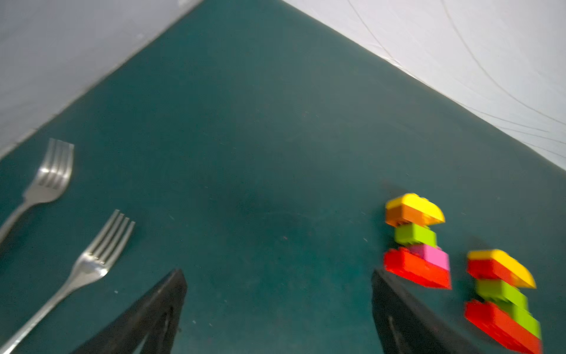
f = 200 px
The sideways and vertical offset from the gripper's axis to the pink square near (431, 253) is 17.3 cm to the right and 9.3 cm down.
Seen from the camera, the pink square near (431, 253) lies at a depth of 22.7 cm.
